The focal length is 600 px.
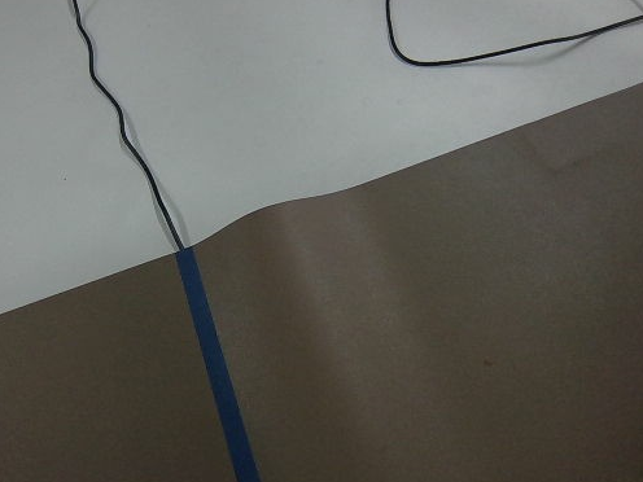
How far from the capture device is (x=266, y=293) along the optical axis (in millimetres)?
309

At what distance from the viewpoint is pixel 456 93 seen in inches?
19.54

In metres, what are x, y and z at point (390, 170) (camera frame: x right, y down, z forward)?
(0.053, -0.054, 0.465)

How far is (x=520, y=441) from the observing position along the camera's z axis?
26.4 cm

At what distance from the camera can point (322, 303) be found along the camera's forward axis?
0.995ft

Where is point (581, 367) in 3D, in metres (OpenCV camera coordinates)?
(0.118, 0.058, 0.277)

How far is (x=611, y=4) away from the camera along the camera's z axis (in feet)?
1.730

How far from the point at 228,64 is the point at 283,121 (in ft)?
0.284

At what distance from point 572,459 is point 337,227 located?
6.09 inches

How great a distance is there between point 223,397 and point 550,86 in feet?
1.207

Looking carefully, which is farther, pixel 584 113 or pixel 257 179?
pixel 257 179

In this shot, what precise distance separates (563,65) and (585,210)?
0.768ft

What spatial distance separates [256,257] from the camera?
319mm

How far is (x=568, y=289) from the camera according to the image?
29.5 cm

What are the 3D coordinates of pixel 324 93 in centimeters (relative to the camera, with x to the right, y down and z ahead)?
(0.3, -12.4, 51.0)

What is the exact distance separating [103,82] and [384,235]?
1.149 feet

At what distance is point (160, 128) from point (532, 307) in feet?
1.133

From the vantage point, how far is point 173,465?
10.74 inches

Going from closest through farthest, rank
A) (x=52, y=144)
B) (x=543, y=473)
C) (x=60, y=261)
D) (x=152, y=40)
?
(x=543, y=473) → (x=60, y=261) → (x=52, y=144) → (x=152, y=40)

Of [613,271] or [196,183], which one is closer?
[613,271]

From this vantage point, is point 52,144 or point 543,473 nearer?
point 543,473

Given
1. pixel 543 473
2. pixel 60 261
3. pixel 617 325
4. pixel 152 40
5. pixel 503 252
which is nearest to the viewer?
pixel 543 473

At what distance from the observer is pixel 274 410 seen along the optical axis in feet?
0.920
